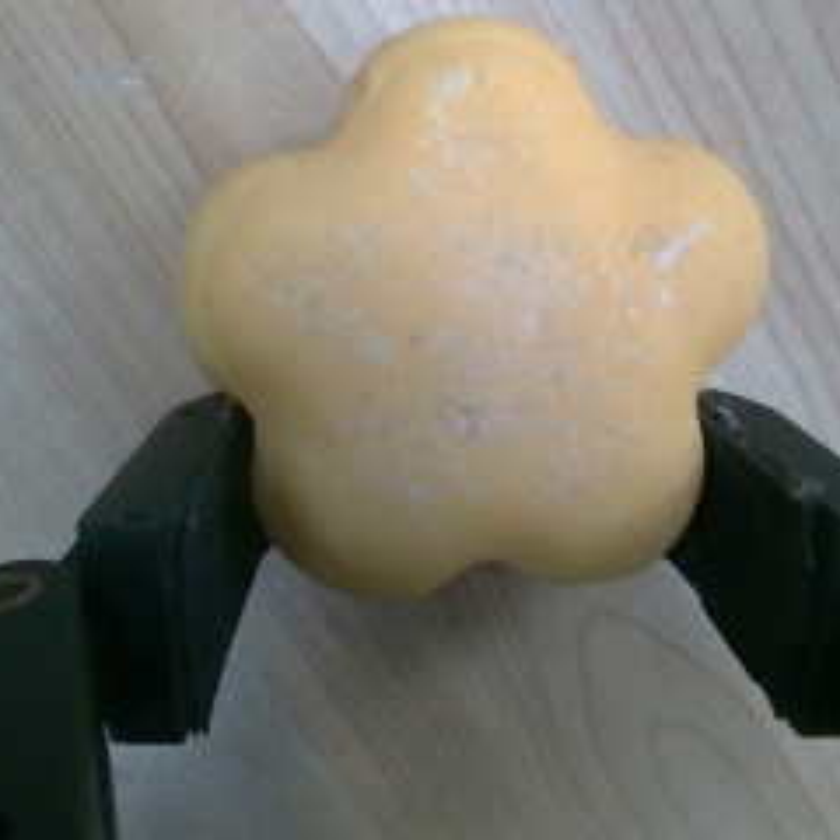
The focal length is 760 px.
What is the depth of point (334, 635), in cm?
11.6
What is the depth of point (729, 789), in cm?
12.2
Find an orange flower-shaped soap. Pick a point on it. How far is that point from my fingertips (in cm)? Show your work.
Where the fingertips would meet: pixel (482, 463), depth: about 11.2 cm
Orange flower-shaped soap: pixel (470, 285), depth: about 7.1 cm
Ahead = object depth - fingertip depth = 7.1 - 11.2 = -4.1 cm
Right of the fingertips: about -0.4 cm
Down from the fingertips: about -1.9 cm
Straight-line distance = sqrt(ahead^2 + right^2 + down^2) = sqrt((-4.1)^2 + (-0.4)^2 + (-1.9)^2) = 4.5 cm
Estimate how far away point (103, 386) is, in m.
0.109
